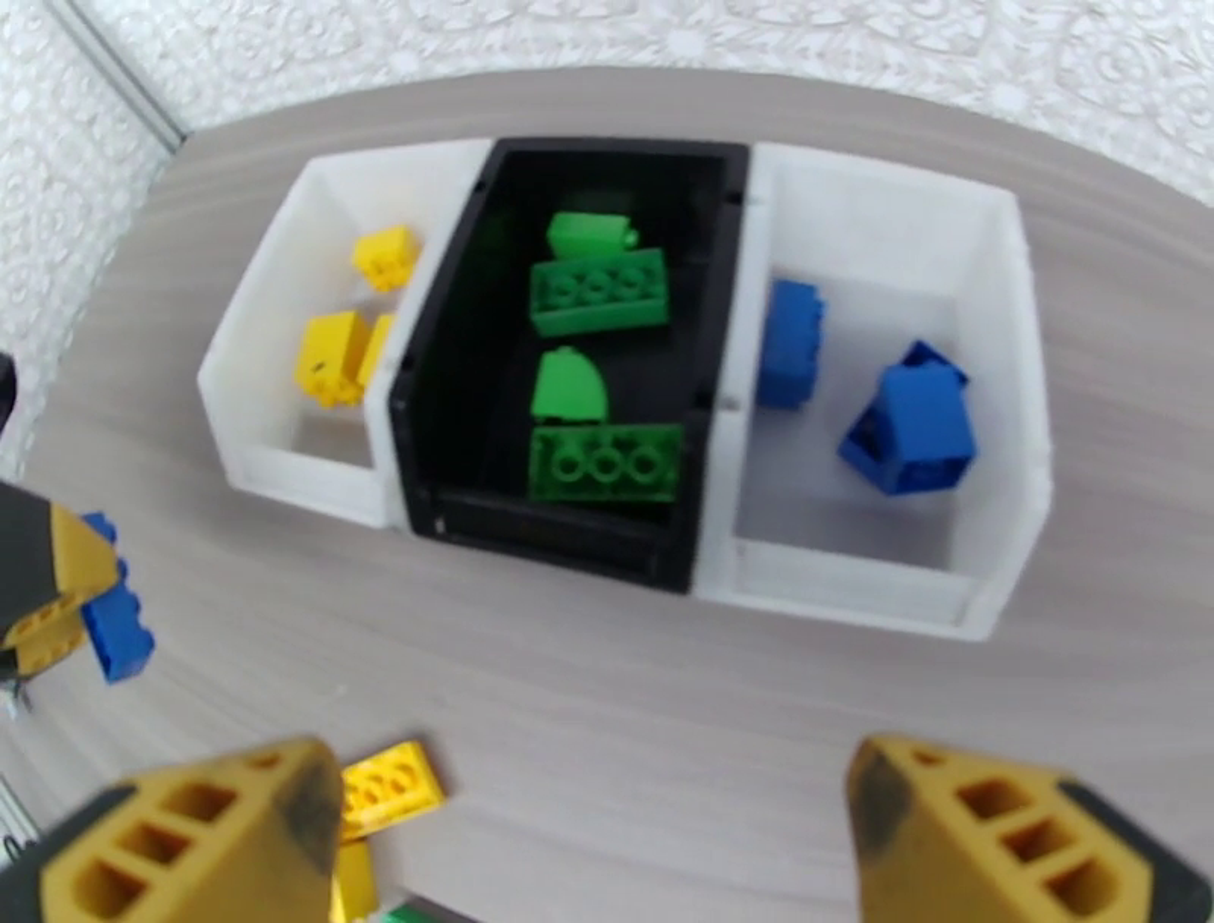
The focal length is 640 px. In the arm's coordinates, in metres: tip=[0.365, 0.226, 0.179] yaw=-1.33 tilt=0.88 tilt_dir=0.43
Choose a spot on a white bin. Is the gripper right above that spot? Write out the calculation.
White bin: at (912, 254)
Going straight down, the gripper lands at: (699, 734)
Gap right in the image ≈ 0.117 m
Gap up in the image ≈ 0.200 m
Image right, in the arm's axes = (cos(yaw), sin(yaw)) = (cos(-1.33), sin(-1.33)) = (0.238, -0.971)
Image up, in the arm's axes = (-sin(yaw), cos(yaw)) = (0.971, 0.238)
Move = gap right × image right + gap up × image up = 0.117 × (0.238, -0.971) + 0.200 × (0.971, 0.238) = (0.222, -0.066) m
New position = tip + move = (0.365, 0.226) + (0.222, -0.066) = (0.587, 0.160) m
Distance to move = √(0.222² + (-0.066)²) = 0.232 m
Lined up (within 0.02 m)? 0.232 ≥ 0.02, so no
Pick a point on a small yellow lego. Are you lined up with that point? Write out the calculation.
Small yellow lego: at (327, 366)
Going straight down, the gripper lands at: (699, 734)
Gap right in the image ≈ -0.173 m
Gap up in the image ≈ 0.170 m
Image right, in the arm's axes = (cos(yaw), sin(yaw)) = (cos(-1.33), sin(-1.33)) = (0.238, -0.971)
Image up, in the arm's axes = (-sin(yaw), cos(yaw)) = (0.971, 0.238)
Move = gap right × image right + gap up × image up = -0.173 × (0.238, -0.971) + 0.170 × (0.971, 0.238) = (0.124, 0.208) m
New position = tip + move = (0.365, 0.226) + (0.124, 0.208) = (0.489, 0.434) m
Distance to move = √(0.124² + 0.208²) = 0.242 m
Lined up (within 0.02 m)? 0.242 ≥ 0.02, so no
